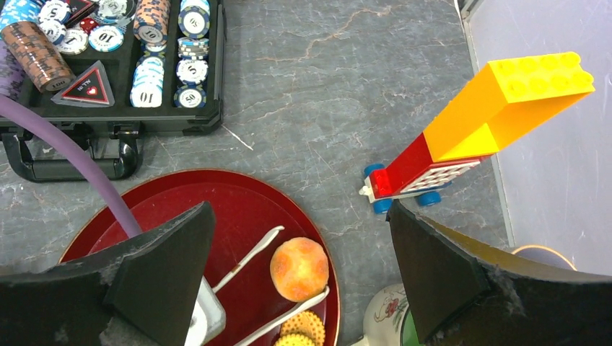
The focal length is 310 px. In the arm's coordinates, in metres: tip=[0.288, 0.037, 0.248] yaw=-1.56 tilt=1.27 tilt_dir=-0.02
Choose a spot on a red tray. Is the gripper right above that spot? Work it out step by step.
Red tray: pixel (253, 208)
Spot straight below the gripper: (284, 257)
Error right in the image ≈ -0.038 m
Error up in the image ≈ 0.063 m
Image right, in the arm's axes = (cos(yaw), sin(yaw)) = (cos(-1.56), sin(-1.56)) = (0.011, -1.000)
Image up, in the arm's axes = (-sin(yaw), cos(yaw)) = (1.000, 0.011)
Move = error right · image right + error up · image up = -0.038 · (0.011, -1.000) + 0.063 · (1.000, 0.011) = (0.063, 0.039) m
Target = tip + move = (0.288, 0.037) + (0.063, 0.039) = (0.351, 0.076) m
Length of the move = √(0.063² + 0.039²) = 0.074 m
Lined up (within 0.02 m)? 0.074 ≥ 0.02, so no
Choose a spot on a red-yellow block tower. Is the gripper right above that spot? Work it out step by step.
Red-yellow block tower: pixel (519, 91)
Spot straight below the gripper: (284, 257)
Error right in the image ≈ 0.134 m
Error up in the image ≈ 0.077 m
Image right, in the arm's axes = (cos(yaw), sin(yaw)) = (cos(-1.56), sin(-1.56)) = (0.011, -1.000)
Image up, in the arm's axes = (-sin(yaw), cos(yaw)) = (1.000, 0.011)
Move = error right · image right + error up · image up = 0.134 · (0.011, -1.000) + 0.077 · (1.000, 0.011) = (0.078, -0.133) m
Target = tip + move = (0.288, 0.037) + (0.078, -0.133) = (0.366, -0.096) m
Length of the move = √(0.078² + (-0.133)²) = 0.154 m
Lined up (within 0.02 m)? 0.154 ≥ 0.02, so no
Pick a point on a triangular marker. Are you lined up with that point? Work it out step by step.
Triangular marker: pixel (88, 93)
Spot straight below the gripper: (284, 257)
Error right in the image ≈ -0.236 m
Error up in the image ≈ 0.185 m
Image right, in the arm's axes = (cos(yaw), sin(yaw)) = (cos(-1.56), sin(-1.56)) = (0.011, -1.000)
Image up, in the arm's axes = (-sin(yaw), cos(yaw)) = (1.000, 0.011)
Move = error right · image right + error up · image up = -0.236 · (0.011, -1.000) + 0.185 · (1.000, 0.011) = (0.182, 0.238) m
Target = tip + move = (0.288, 0.037) + (0.182, 0.238) = (0.470, 0.275) m
Length of the move = √(0.182² + 0.238²) = 0.300 m
Lined up (within 0.02 m)? 0.300 ≥ 0.02, so no
